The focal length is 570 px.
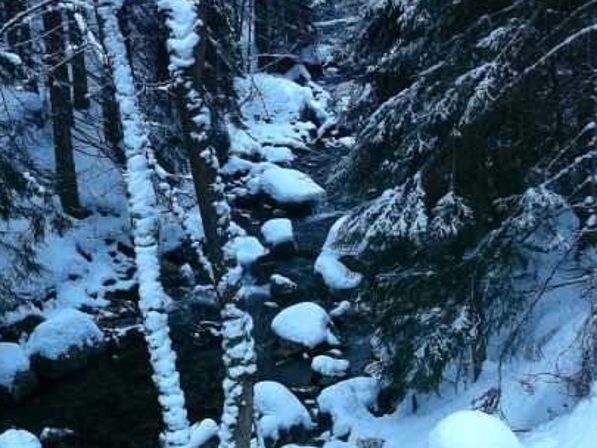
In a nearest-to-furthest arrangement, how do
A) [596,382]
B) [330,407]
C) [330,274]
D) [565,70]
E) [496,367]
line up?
[596,382]
[565,70]
[496,367]
[330,407]
[330,274]

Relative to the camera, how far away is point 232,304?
5481 mm

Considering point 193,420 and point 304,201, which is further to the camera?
point 304,201

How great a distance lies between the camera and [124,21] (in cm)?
612

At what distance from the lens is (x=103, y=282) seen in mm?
14422

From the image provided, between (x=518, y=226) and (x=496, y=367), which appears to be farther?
(x=496, y=367)

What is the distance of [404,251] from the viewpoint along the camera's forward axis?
8448 mm

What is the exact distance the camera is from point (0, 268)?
12541 millimetres

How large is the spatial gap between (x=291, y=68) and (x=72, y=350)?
23.8 meters

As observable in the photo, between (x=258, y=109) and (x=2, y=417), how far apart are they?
2130 cm

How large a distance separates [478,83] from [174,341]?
9150 millimetres

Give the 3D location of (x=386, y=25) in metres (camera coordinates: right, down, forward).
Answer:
(1.40, -3.13, 8.92)

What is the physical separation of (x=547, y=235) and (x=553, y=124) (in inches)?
55.1

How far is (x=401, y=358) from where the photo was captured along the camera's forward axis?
834cm

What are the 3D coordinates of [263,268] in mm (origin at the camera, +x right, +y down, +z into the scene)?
(-976, 1258, 16053)

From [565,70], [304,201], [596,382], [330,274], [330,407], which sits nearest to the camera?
[596,382]

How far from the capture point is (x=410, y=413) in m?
10.1

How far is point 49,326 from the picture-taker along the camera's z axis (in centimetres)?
1183

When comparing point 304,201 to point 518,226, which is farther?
point 304,201

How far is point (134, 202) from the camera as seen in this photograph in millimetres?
5266

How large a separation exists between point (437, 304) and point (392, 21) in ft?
14.5

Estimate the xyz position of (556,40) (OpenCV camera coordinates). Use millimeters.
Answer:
(2962, -2105, 6411)

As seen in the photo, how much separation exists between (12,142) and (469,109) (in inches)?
343
